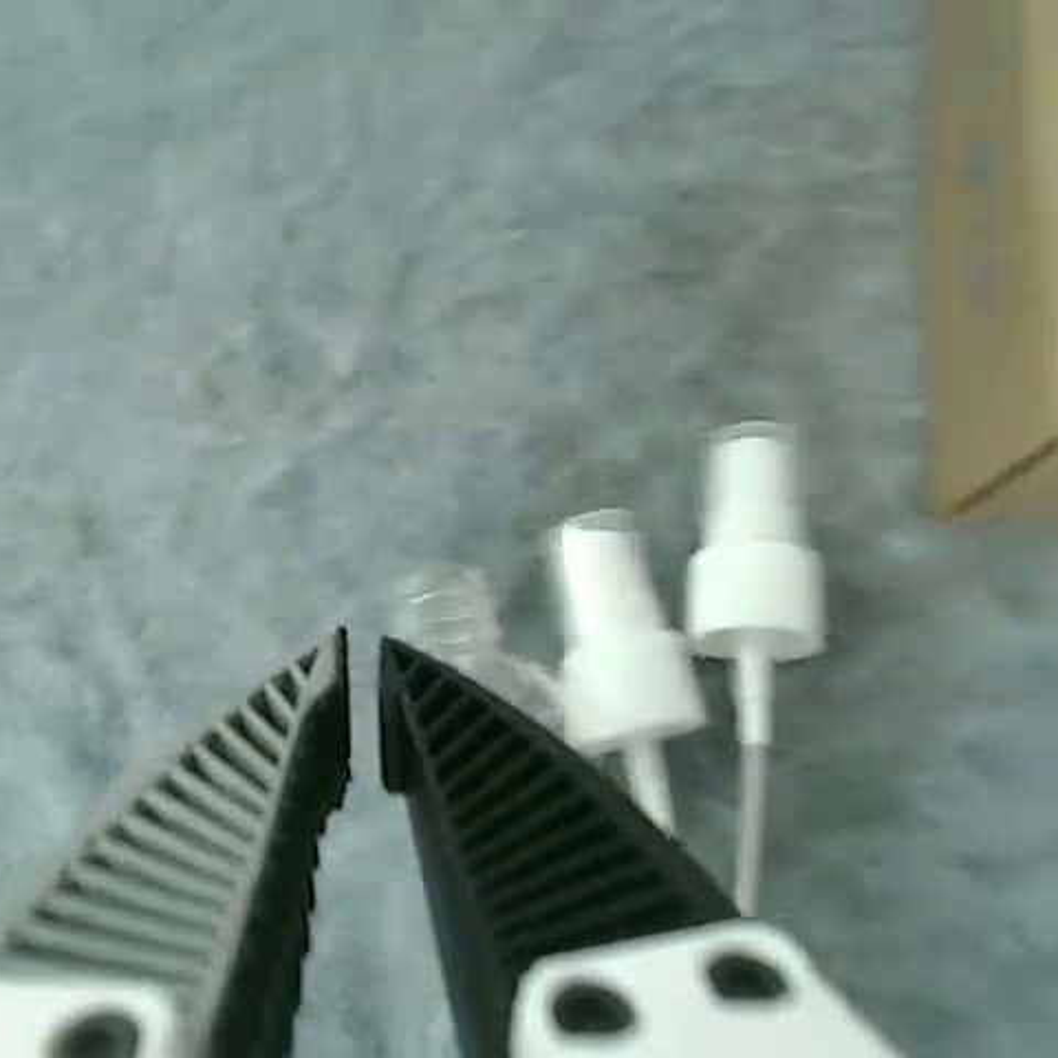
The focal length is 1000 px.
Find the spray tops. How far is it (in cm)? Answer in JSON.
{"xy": [618, 640], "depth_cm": 16.4}
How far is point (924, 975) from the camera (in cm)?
16.6
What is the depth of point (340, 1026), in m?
0.172
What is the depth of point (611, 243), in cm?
18.9
